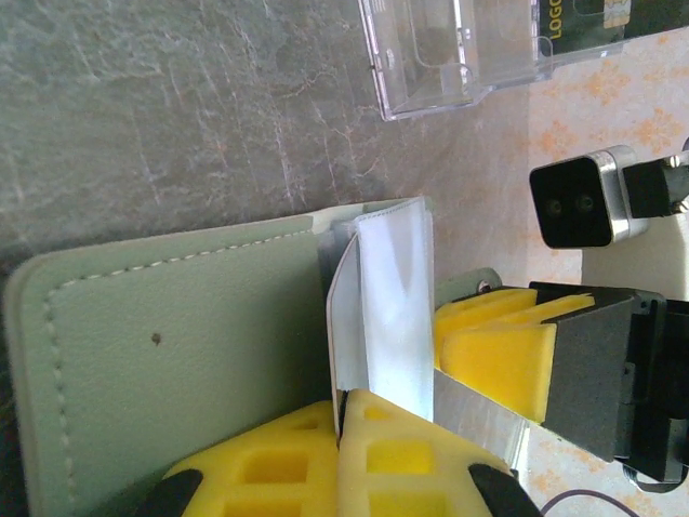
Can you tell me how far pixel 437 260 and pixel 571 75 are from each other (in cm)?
55.9

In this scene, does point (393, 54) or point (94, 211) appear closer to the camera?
point (94, 211)

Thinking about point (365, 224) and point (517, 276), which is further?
point (517, 276)

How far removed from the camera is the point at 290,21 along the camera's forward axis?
10.2cm

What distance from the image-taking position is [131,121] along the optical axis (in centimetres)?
6.6

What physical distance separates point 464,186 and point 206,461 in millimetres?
233

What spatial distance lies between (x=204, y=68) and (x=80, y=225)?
38mm

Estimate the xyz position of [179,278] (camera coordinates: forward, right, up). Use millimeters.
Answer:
(67, -26, -3)

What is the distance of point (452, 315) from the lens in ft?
0.592

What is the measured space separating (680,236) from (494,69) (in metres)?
0.104

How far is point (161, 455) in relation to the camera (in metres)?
0.065

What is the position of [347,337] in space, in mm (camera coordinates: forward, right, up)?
(99, 1, -19)

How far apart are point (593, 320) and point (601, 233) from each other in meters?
0.056

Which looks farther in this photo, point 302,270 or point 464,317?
point 464,317

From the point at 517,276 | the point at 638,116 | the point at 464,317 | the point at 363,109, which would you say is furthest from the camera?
the point at 638,116

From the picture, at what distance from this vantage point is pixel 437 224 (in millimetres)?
215

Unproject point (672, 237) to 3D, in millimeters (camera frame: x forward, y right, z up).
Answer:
(177, 136, 9)

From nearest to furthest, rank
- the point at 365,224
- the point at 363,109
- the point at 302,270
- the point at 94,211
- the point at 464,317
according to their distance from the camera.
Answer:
the point at 94,211 < the point at 302,270 < the point at 365,224 < the point at 363,109 < the point at 464,317

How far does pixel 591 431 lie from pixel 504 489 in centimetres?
11.8

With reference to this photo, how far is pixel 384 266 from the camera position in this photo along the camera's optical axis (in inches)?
5.05

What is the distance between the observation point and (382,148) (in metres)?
0.152

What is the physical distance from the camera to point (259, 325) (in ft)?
0.275

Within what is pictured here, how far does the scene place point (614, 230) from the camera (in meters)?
0.181
